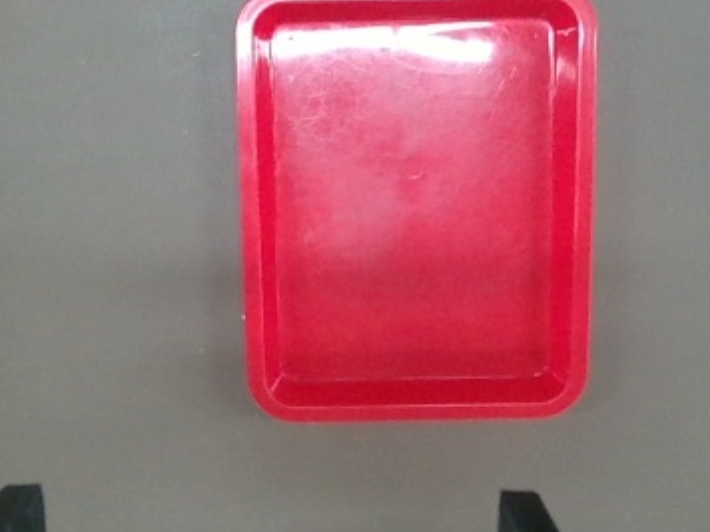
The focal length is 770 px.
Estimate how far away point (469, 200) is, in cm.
60.5
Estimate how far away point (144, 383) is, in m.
0.63
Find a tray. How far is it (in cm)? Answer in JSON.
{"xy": [417, 202], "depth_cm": 60.6}
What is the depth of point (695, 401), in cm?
62.7
